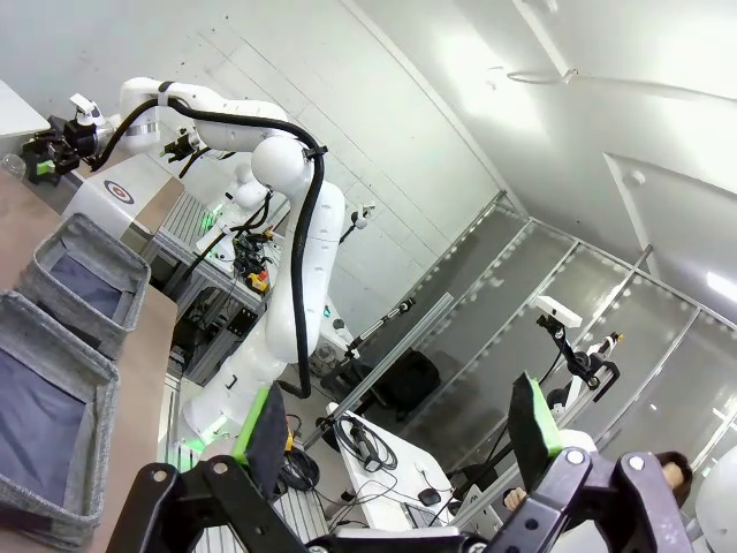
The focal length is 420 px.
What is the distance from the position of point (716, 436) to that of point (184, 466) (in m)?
2.423

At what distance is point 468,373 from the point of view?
129.26 inches

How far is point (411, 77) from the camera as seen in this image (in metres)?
3.355

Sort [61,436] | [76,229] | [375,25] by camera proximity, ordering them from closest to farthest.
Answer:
[61,436], [76,229], [375,25]

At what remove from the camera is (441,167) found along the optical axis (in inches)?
149.73

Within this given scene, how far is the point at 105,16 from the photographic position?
7.596 feet

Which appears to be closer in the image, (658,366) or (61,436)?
(61,436)

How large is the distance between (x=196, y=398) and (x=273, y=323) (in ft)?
0.948

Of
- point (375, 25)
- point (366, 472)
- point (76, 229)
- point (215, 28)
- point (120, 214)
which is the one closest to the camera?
point (76, 229)

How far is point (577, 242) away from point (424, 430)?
1972 mm

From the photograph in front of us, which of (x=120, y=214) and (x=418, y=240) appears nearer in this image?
(x=120, y=214)

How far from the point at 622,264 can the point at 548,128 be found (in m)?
1.130

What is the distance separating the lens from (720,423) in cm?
160.4

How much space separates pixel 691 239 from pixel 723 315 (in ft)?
2.221

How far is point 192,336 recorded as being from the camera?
7.414ft

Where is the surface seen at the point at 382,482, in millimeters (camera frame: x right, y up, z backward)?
(26, -554, -1084)

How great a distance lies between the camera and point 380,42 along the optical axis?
3.141 m

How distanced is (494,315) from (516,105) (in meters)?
1.712

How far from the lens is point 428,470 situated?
1410 millimetres

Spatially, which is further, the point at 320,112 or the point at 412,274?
the point at 412,274

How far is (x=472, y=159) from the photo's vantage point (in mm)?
3855

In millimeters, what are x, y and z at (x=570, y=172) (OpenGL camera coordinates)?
(1441, 819, -2760)

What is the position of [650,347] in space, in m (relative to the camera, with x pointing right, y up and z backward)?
(1.735, -0.396, -2.210)
